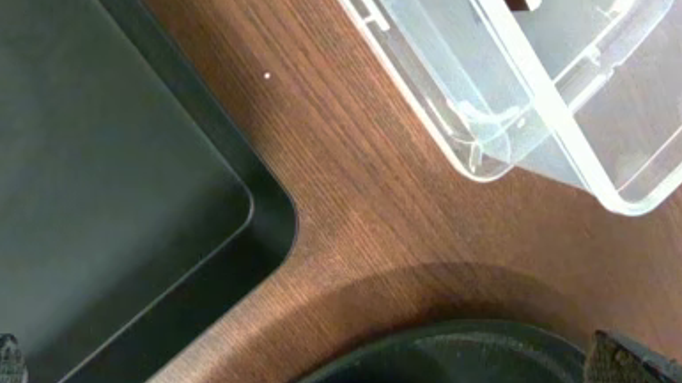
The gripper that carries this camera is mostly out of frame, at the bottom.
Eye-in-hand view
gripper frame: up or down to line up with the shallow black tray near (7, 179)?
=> down
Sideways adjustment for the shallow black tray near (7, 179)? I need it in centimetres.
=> left: 13.0
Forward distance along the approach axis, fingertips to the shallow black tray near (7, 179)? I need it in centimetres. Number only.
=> 14.8
